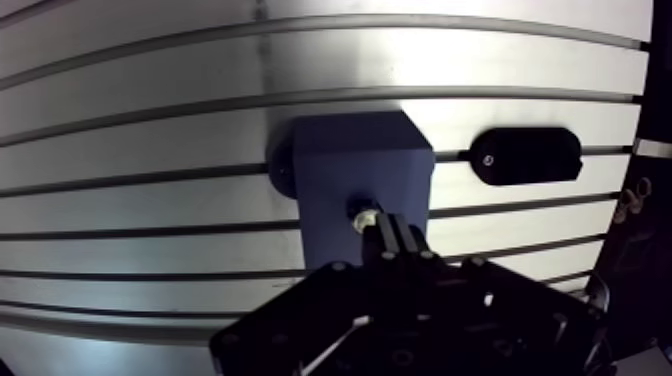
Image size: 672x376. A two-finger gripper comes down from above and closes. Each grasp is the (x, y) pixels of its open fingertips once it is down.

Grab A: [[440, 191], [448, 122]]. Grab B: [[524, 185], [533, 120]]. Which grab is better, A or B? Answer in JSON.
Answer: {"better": "B", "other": "misses"}

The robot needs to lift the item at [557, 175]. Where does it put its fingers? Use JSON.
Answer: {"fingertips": [[526, 186], [533, 116]]}

